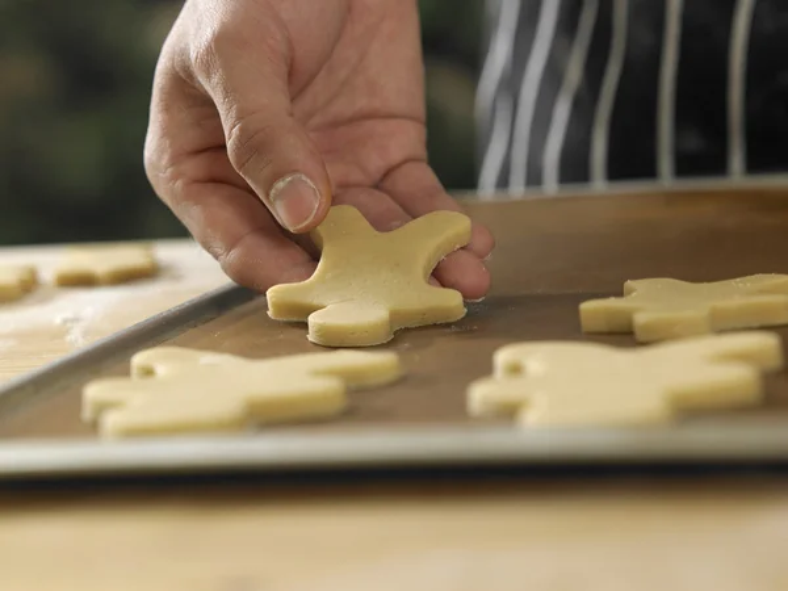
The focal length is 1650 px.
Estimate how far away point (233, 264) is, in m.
0.63
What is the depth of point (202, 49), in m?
0.60
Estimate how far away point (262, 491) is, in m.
0.41
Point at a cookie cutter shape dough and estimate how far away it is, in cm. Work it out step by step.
Location: (227, 389)
Endpoints: (83, 405), (401, 373)
Apparent size = sqrt((401 - 83)^2 + (405 - 373)^2) = 320 px
Actual size ≈ 8.8 cm
Distance from the camera = focal length * actual size / apparent size = 1650 * 8.8 / 320 = 45.4 cm
